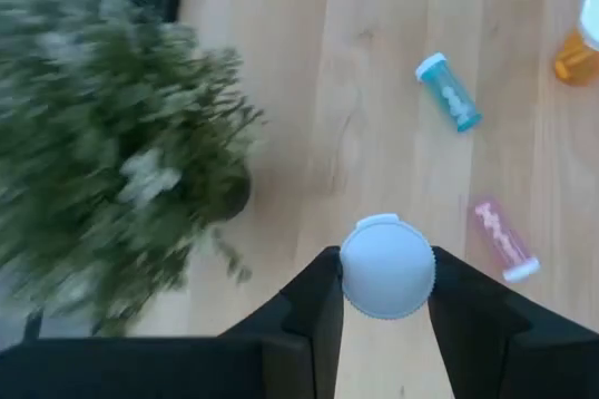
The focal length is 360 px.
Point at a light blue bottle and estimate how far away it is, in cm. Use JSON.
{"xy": [433, 74], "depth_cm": 28.7}
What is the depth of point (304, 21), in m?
0.34
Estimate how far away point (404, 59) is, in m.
0.32
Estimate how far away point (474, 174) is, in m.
0.29
